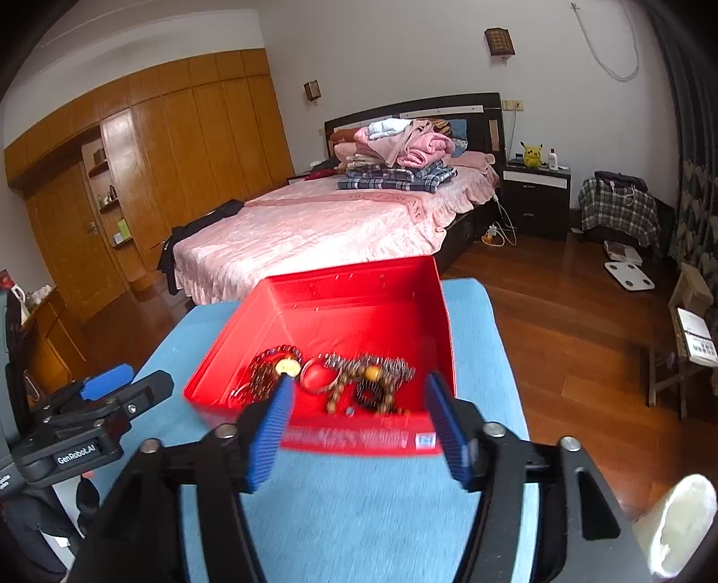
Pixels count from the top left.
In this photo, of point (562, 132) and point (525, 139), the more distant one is point (525, 139).
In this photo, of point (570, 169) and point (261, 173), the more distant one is point (261, 173).
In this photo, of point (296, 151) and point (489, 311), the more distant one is point (296, 151).
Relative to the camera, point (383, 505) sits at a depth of 0.17 meters.
